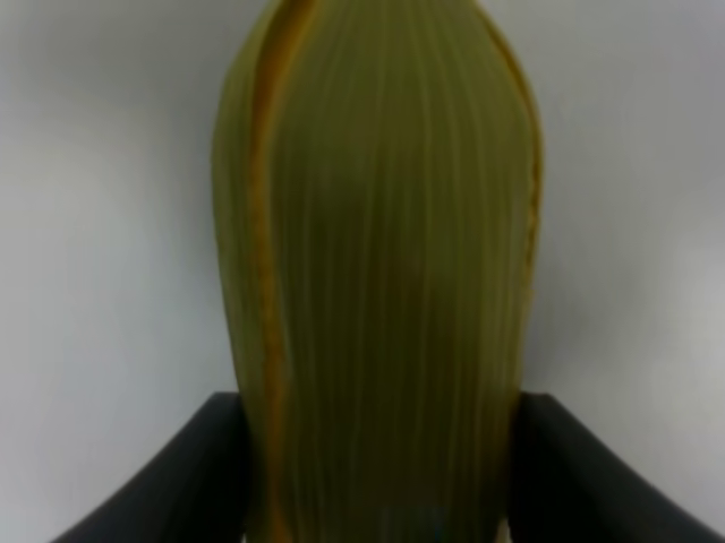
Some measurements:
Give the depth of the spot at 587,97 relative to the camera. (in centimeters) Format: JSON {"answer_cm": 12.9}
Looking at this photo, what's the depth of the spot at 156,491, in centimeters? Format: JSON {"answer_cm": 8.6}
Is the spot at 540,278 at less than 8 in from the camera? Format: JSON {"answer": true}
